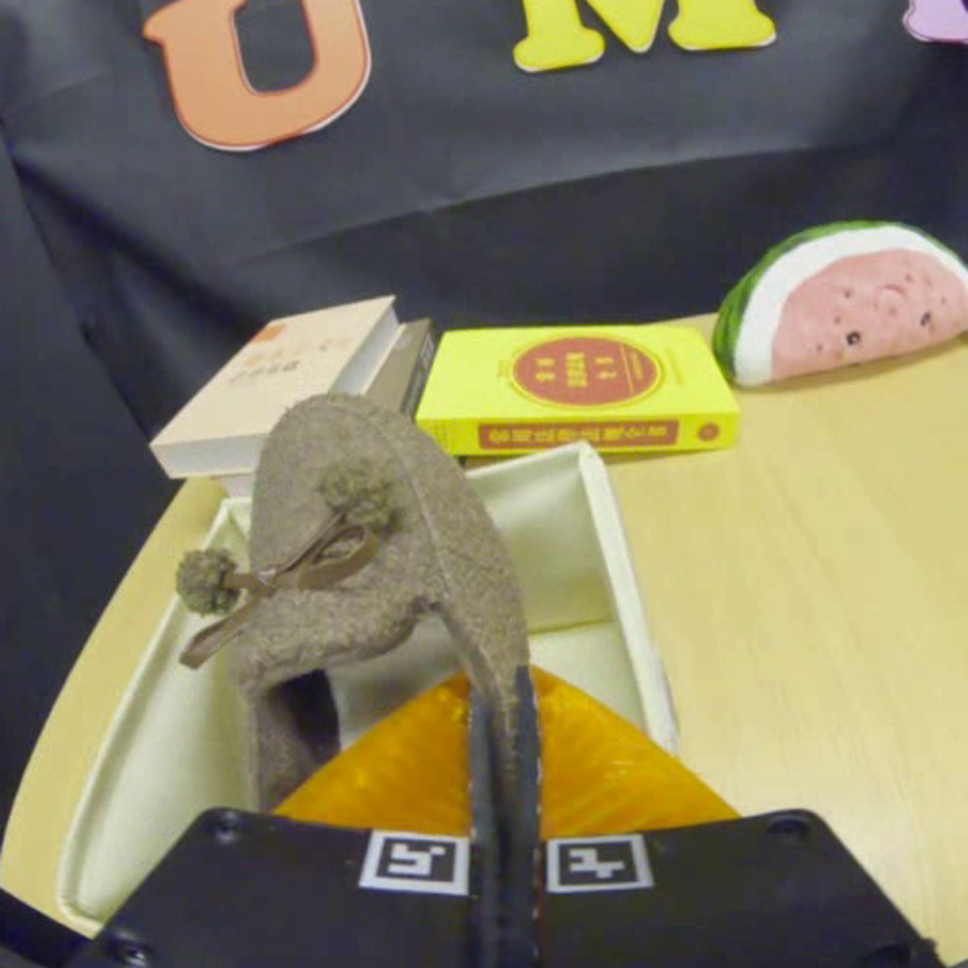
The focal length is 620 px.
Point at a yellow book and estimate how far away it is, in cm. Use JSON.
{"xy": [533, 386], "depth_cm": 52.6}
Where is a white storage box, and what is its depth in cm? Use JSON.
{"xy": [167, 760], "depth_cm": 16.4}
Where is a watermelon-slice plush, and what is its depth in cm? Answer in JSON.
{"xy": [857, 296], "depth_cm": 51.2}
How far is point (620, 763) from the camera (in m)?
0.097
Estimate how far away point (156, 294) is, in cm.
81.0
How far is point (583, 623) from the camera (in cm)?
32.3
